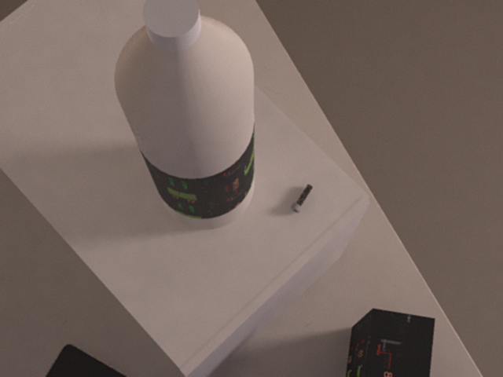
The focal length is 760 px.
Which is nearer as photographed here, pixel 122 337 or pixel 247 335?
pixel 247 335

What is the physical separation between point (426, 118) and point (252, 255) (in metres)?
1.288

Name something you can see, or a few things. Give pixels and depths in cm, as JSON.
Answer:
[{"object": "bolt", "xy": [301, 199], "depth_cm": 68.7}]

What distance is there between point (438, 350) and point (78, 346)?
42.8cm

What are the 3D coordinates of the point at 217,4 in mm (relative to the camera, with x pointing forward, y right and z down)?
(1031, -47, -252)

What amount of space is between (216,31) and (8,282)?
0.590m

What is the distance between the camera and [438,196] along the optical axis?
71.33 inches

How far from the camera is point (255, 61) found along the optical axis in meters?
1.006

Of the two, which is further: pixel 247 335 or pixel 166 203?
pixel 247 335

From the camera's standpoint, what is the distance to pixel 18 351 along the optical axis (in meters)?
0.899

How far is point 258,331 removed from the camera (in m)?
0.868

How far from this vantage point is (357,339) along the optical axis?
0.831 m

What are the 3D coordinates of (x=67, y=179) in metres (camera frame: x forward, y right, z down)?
(0.700, -0.171, -0.008)

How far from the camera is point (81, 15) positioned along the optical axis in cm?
74.9

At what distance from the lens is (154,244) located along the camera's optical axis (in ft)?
2.238

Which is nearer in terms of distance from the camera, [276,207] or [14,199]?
[276,207]

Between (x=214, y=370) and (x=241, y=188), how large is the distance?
283 millimetres

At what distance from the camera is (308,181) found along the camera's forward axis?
69.9cm
